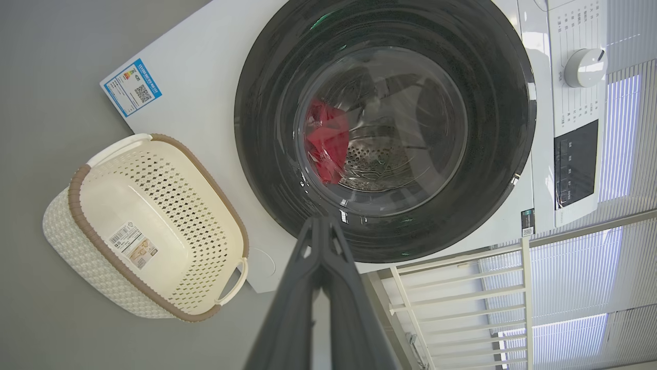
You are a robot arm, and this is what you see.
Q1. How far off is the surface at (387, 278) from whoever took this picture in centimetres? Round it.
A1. 133

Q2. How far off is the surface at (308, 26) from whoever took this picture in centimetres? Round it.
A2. 33

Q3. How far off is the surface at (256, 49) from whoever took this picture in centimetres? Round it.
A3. 35

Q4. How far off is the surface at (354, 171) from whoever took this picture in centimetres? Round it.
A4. 52

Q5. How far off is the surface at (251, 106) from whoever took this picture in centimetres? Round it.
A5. 38

